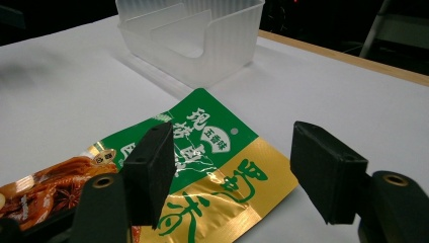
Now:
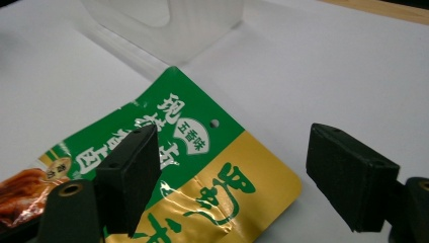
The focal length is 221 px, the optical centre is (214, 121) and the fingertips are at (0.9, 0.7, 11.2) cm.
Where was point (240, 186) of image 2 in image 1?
[256, 175]
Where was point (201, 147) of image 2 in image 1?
[224, 147]
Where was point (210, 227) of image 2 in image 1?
[232, 203]
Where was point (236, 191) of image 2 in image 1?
[252, 179]
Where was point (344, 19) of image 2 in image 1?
[332, 67]
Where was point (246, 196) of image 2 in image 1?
[260, 183]
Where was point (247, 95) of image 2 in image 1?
[258, 115]
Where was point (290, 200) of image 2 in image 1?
[293, 187]
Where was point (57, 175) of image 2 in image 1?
[105, 161]
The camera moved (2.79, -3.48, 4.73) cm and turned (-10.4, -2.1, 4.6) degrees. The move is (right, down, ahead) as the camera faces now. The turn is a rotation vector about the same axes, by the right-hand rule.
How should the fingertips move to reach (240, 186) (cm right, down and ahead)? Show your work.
In image 1: (256, 175)
Lens distortion: small
Corrected for the turn = (256, 175) rotated by (10.4, 2.1, -4.6) degrees = (266, 130)
Shift in y = 130 − 186 = -56 px
Pixels from centre = 130 − 121 = 9 px
Depth = (focal length × move down − pixels from centre × move ahead) ÷ shift = (221 × (-3.48) − 9 × 4.73) ÷ (-56) = (-769.08 − 42.57) ÷ (-56) = -811.65 ÷ (-56) = 14.5 cm
Right of the camera = (x − centre x) × depth ÷ focal length = (240 − 214) × 14.5 ÷ 221 = 1.7 cm
Down from the camera = (y − centre y) × depth ÷ focal length = (186 − 121) × 14.5 ÷ 221 = 4.3 cm
From the fingertips = (right, down, depth) − fingertips = (1.7, 4.3, 14.5) − (0.9, 0.7, 11.2) = (0.8, 3.6, 3.3) cm
Between the fingers? no
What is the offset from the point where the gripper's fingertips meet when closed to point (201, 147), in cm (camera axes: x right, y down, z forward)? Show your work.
In image 1: (224, 147)
Lens distortion: small
Corrected for the turn = (224, 147) rotated by (10.4, 2.1, -4.6) degrees = (233, 106)
Shift in y = 106 − 147 = -41 px
Pixels from centre = 106 − 121 = -15 px
Depth = (focal length × move down − pixels from centre × move ahead) ÷ shift = (221 × (-3.48) − (-15) × 4.73) ÷ (-41) = (-769.08 − (-70.95)) ÷ (-41) = -698.13 ÷ (-41) = 17.0 cm
Right of the camera = (x − centre x) × depth ÷ focal length = (201 − 214) × 17.0 ÷ 221 = -1.0 cm
Down from the camera = (y − centre y) × depth ÷ focal length = (147 − 121) × 17.0 ÷ 221 = 2.0 cm
From the fingertips = (right, down, depth) − fingertips = (-1.0, 2.0, 17.0) − (0.9, 0.7, 11.2) = (-1.9, 1.3, 5.8) cm
Between the fingers? no
